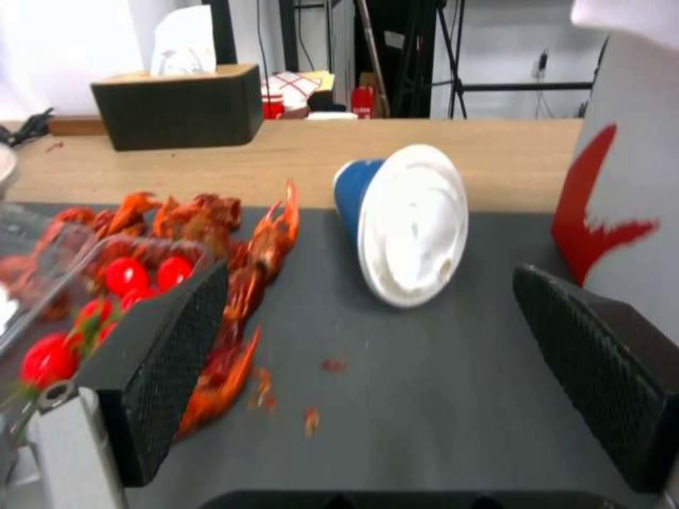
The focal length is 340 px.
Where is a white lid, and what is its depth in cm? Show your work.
Position in the image: (414, 220)
Edges: (359, 220), (467, 231)
Apparent size = sqrt((467 - 359)**2 + (231 - 220)**2) = 109 px
Physical size ~ 8.2 cm
Distance = focal length * physical size / apparent size = 340 * 8.2 / 109 = 25.6 cm
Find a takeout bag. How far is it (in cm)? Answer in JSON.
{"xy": [616, 220], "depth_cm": 20.7}
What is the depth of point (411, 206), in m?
0.233
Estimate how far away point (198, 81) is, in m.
0.491
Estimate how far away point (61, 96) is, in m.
0.602
